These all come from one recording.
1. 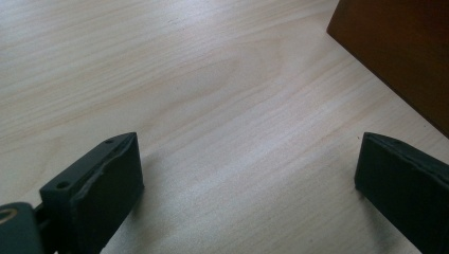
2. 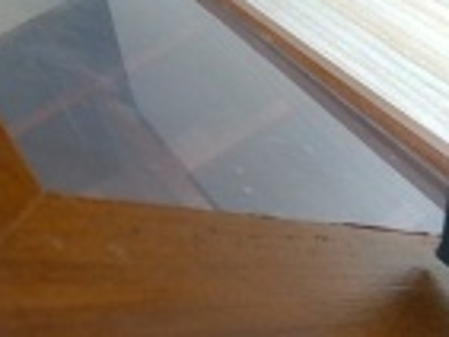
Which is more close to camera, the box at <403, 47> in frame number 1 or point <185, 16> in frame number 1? the box at <403, 47> in frame number 1
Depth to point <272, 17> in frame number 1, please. about 15 cm
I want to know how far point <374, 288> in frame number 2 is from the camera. about 10 cm
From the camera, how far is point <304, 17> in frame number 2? about 37 cm
